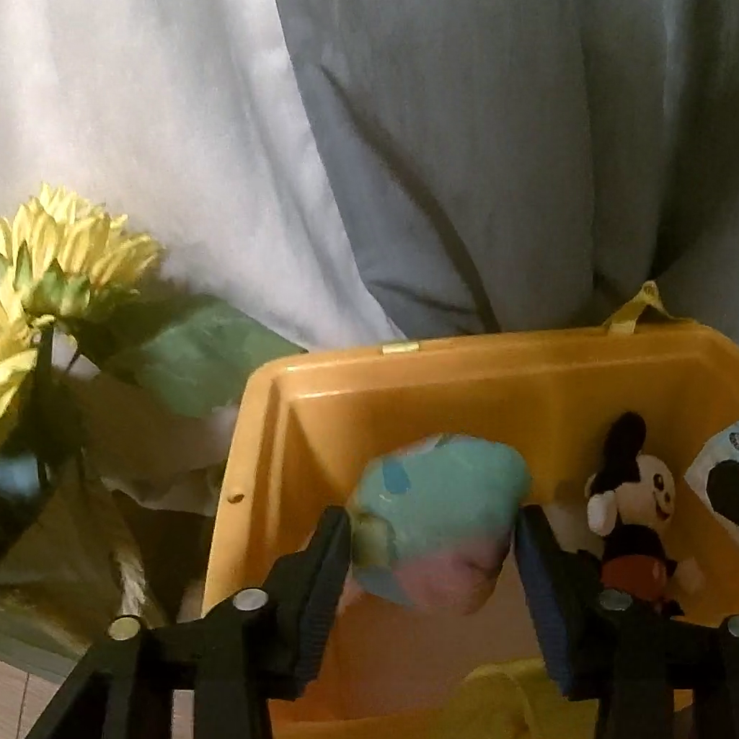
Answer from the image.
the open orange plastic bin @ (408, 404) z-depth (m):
0.236
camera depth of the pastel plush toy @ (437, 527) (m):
0.105
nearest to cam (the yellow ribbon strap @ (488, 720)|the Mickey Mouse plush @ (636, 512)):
yellow ribbon strap
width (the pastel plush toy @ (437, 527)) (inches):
1.7
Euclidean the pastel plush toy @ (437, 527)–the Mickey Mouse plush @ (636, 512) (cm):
18.5
